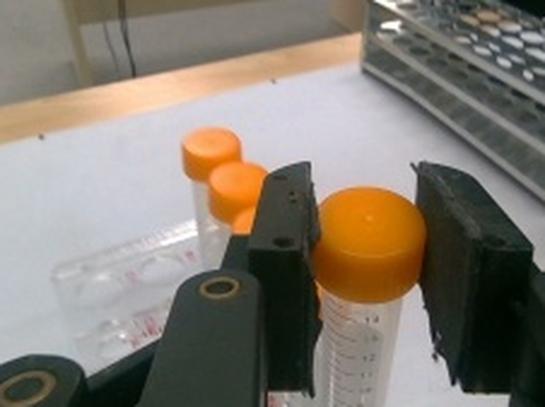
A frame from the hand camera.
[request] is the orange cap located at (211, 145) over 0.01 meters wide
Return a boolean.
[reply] True
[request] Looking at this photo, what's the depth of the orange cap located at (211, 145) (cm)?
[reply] From the viewpoint of this photo, the orange cap located at (211, 145) is 18.2 centimeters away.
